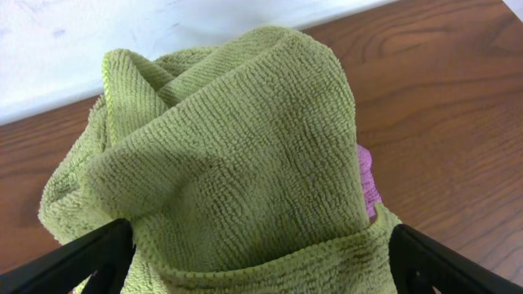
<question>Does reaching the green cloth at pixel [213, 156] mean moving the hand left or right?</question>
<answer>left</answer>
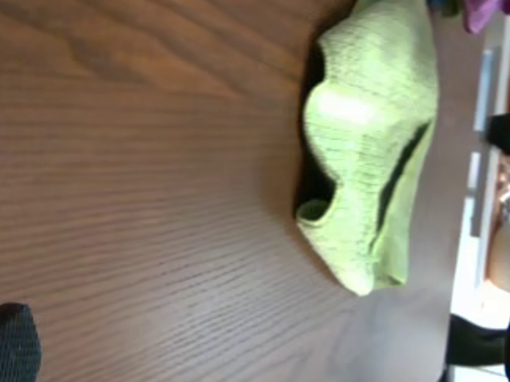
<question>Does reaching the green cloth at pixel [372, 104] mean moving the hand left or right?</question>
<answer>right</answer>
